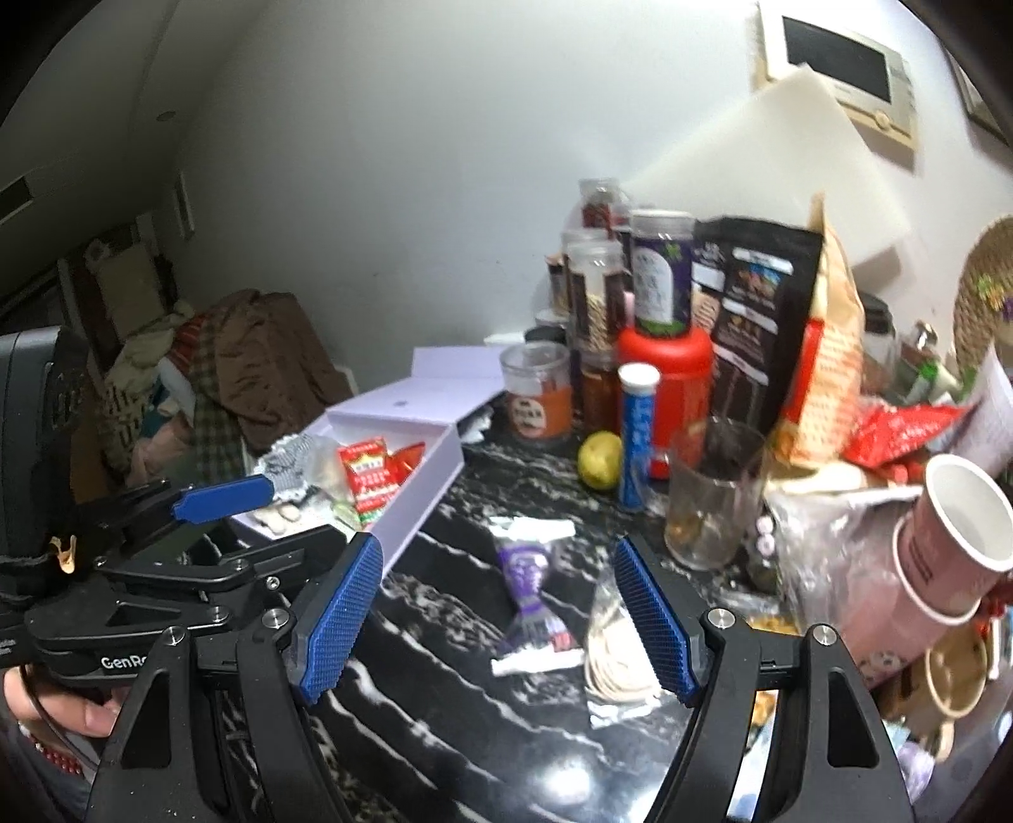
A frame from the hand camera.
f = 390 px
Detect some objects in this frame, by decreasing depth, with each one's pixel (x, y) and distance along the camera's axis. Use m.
- white cardboard box: [446, 385], 0.621 m
- red snack packet: [406, 459], 0.454 m
- clear jar with orange label: [537, 384], 0.438 m
- red snack packet: [373, 482], 0.417 m
- yellow lemon: [599, 456], 0.381 m
- red plastic jar: [684, 363], 0.324 m
- clear glass mug: [719, 467], 0.309 m
- purple canister: [639, 382], 0.297 m
- purple canister: [661, 254], 0.289 m
- black pouch bag: [771, 268], 0.256 m
- purple snack packet: [537, 640], 0.249 m
- white coiled cable: [618, 669], 0.223 m

